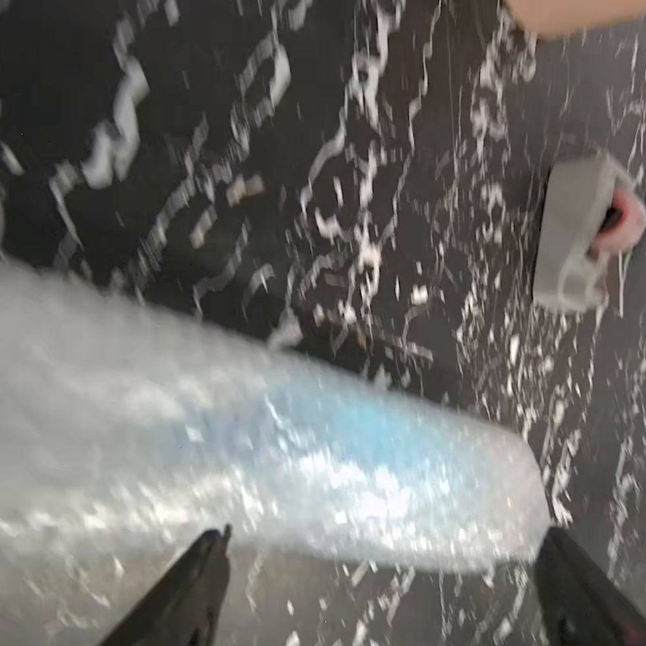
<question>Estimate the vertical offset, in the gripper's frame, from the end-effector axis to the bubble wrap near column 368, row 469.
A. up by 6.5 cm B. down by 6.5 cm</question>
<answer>B. down by 6.5 cm</answer>
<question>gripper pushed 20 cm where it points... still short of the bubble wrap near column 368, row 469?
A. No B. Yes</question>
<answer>A. No</answer>
